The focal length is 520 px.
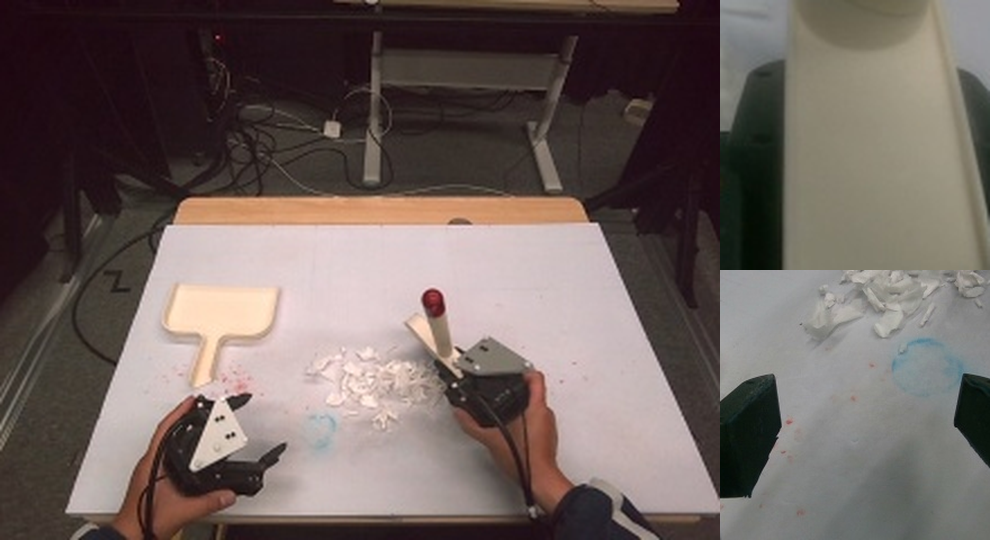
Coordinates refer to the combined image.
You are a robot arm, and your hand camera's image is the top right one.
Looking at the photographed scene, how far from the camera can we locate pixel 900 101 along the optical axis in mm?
87

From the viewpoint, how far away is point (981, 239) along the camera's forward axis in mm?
74

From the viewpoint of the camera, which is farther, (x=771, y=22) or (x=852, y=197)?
(x=771, y=22)

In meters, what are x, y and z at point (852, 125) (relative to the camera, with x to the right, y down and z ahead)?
(0.000, -0.002, 0.084)

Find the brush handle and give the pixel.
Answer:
(871, 99)

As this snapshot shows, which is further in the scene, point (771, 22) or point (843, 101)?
point (771, 22)

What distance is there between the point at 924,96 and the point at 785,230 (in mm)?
32

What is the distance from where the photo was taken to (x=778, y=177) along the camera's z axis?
0.081m

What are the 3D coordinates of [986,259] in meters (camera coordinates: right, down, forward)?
(0.017, 0.016, 0.072)

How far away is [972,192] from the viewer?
3.06 inches

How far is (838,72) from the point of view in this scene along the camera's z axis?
0.090 metres

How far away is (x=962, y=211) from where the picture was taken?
7.6cm

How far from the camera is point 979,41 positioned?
212 millimetres

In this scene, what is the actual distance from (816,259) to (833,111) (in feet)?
0.082

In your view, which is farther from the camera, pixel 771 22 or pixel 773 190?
pixel 771 22

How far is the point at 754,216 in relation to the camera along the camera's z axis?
0.257 ft

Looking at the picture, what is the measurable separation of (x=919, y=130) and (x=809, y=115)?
1.8cm
